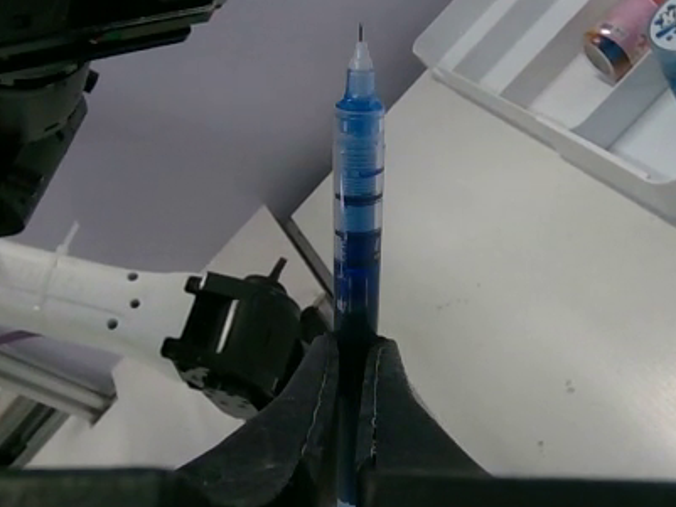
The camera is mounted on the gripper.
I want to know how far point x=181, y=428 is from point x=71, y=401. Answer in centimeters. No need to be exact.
18 cm.
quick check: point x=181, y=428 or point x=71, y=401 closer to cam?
Point x=181, y=428.
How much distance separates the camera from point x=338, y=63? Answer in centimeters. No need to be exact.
71 cm.
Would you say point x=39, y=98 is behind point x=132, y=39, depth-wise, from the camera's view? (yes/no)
Yes.
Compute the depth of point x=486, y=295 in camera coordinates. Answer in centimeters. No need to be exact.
49 cm.
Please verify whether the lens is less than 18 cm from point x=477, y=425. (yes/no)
No.
